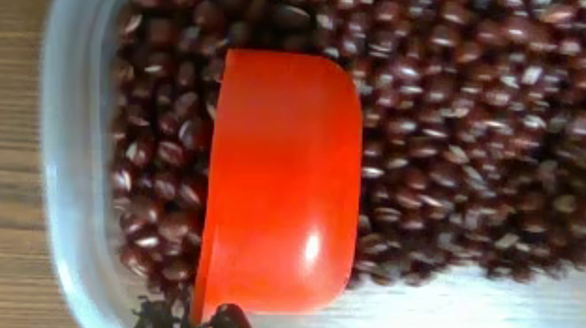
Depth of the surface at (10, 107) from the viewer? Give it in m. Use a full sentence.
The distance from the camera to the surface at (10, 107) is 0.186 metres.

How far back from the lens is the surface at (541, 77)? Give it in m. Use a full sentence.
The photo places the surface at (541, 77) at a depth of 0.165 metres.

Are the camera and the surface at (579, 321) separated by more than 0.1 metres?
yes

